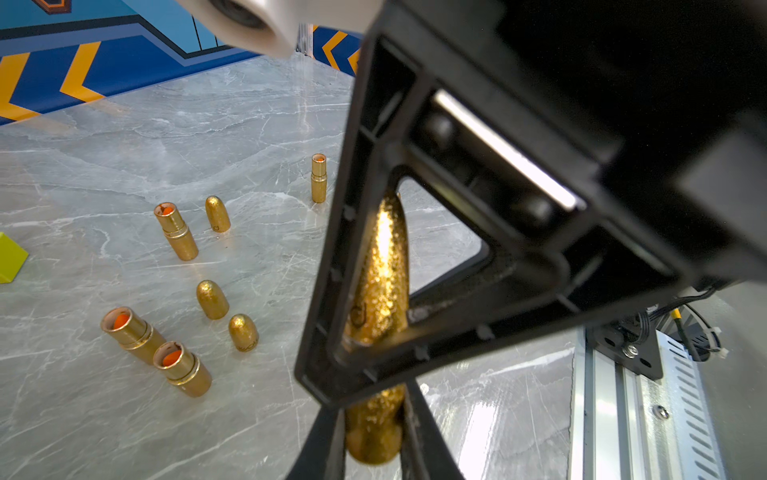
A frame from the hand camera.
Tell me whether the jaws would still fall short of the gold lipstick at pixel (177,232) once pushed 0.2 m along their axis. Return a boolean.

false

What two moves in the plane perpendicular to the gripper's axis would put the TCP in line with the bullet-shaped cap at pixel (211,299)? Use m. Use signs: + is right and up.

[-0.135, -0.057]

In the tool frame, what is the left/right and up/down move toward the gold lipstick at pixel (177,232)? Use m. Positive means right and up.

[-0.179, -0.020]

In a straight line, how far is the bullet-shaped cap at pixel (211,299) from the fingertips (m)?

0.186

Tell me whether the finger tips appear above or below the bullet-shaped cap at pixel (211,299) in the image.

below

